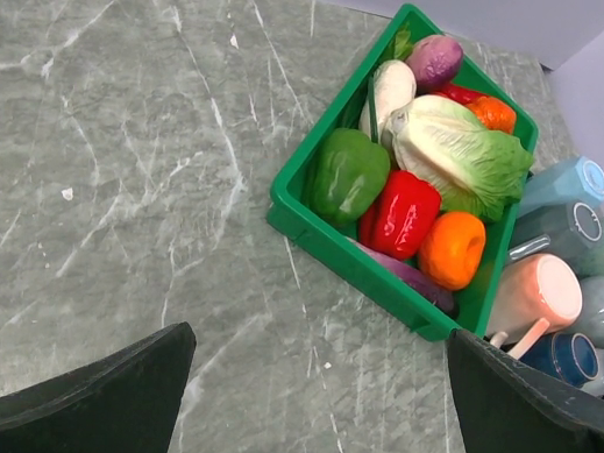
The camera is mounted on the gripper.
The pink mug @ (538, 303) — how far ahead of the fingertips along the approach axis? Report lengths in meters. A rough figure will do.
0.20m.
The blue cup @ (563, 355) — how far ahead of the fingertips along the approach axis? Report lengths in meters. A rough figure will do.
0.16m.
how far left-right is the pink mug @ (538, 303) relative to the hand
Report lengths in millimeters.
Right by 210mm.
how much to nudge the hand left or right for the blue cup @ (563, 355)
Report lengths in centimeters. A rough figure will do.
Right by 24cm.
